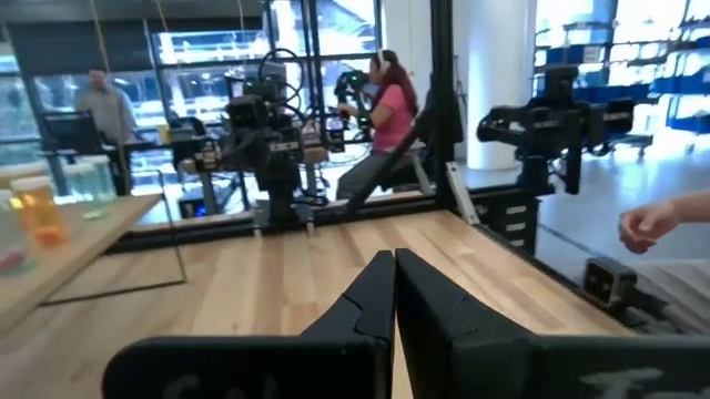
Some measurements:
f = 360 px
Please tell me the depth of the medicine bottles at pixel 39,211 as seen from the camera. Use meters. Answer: 0.320 meters from the camera.
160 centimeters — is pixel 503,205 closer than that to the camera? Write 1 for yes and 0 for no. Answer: 1
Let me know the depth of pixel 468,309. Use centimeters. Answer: Maybe 6.7 centimeters.
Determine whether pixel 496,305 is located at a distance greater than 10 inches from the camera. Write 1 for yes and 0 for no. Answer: 1
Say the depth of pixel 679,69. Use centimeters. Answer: Roughly 437.3 centimeters.
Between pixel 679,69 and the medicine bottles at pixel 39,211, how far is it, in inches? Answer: They're about 239.7 inches apart.
